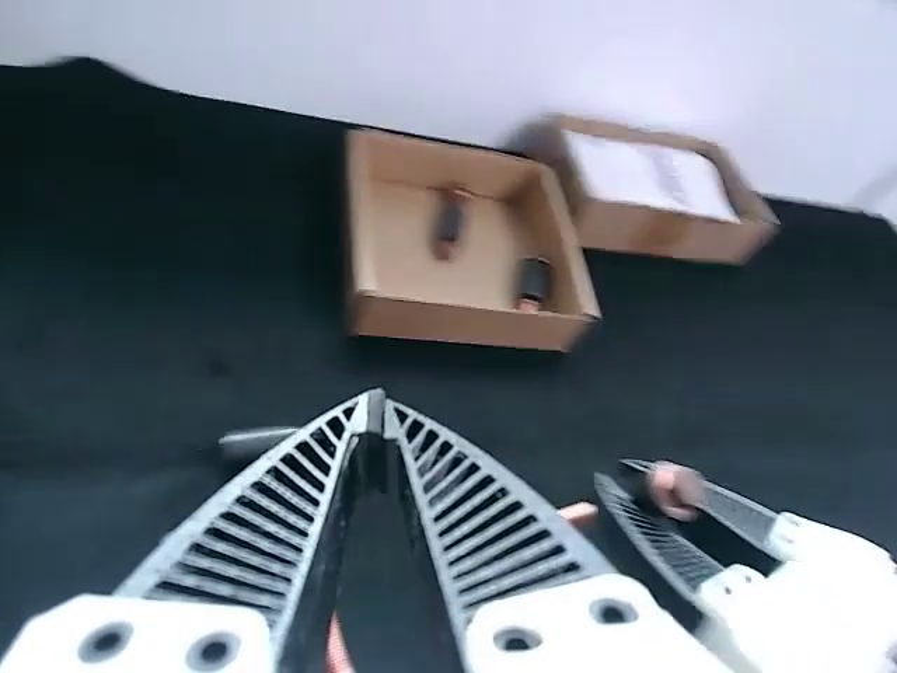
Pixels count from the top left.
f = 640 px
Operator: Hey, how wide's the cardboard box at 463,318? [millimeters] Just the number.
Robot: 175
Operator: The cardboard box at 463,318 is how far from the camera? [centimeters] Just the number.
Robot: 40.5
